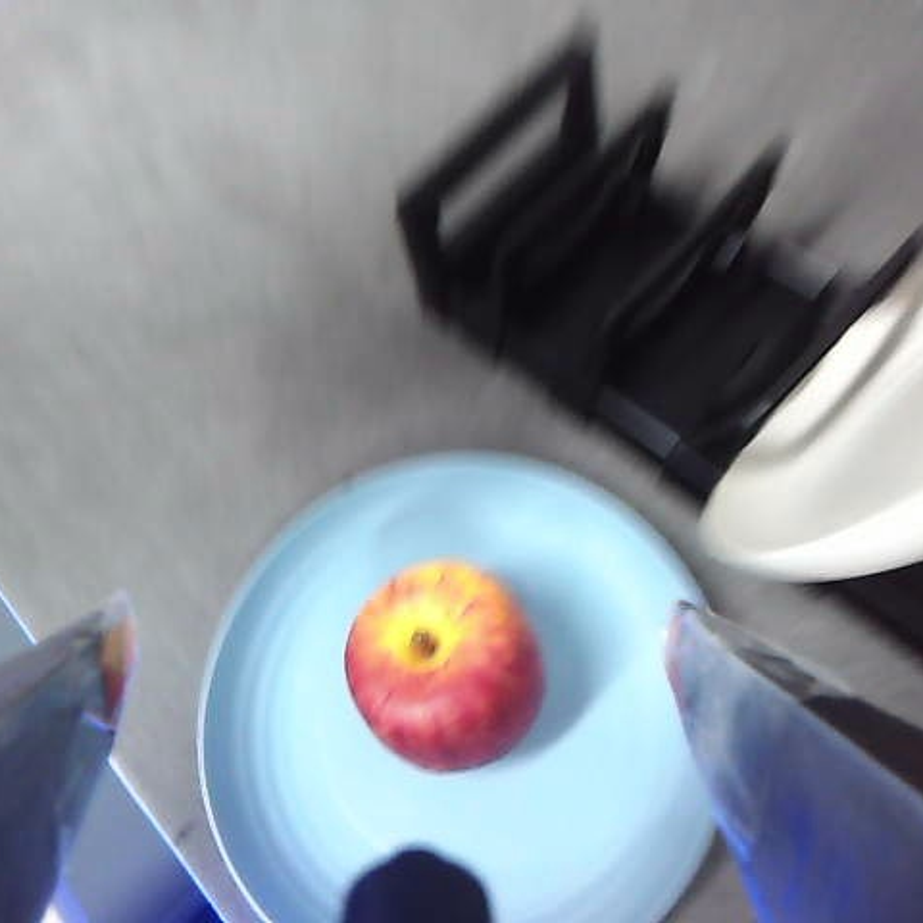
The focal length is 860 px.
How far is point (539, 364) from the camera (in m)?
0.393
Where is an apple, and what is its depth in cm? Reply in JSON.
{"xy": [443, 664], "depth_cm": 28.9}
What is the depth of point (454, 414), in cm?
41.0
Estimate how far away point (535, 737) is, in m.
0.338
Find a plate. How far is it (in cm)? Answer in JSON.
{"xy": [602, 808], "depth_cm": 32.3}
